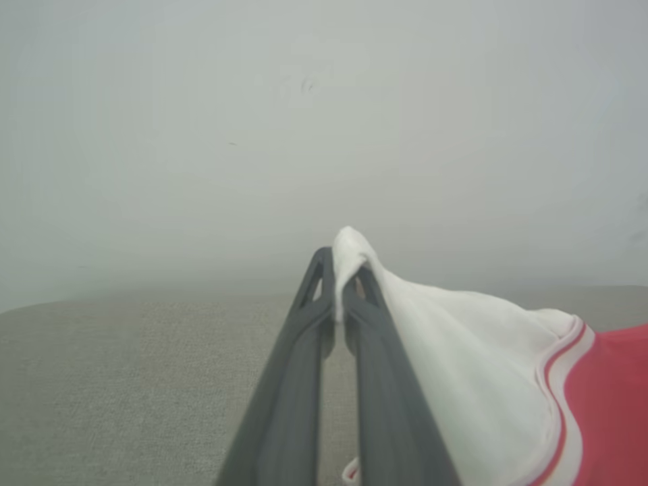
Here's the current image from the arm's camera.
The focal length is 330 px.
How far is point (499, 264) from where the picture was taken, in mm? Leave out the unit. 672
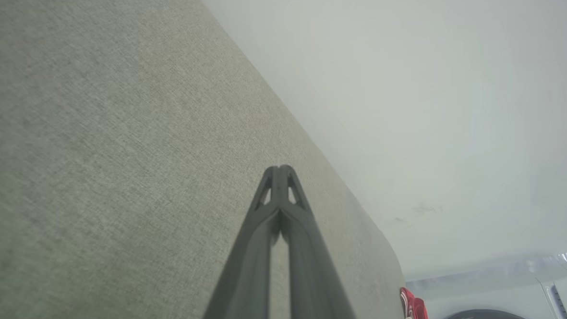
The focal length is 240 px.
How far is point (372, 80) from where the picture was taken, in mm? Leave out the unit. 579
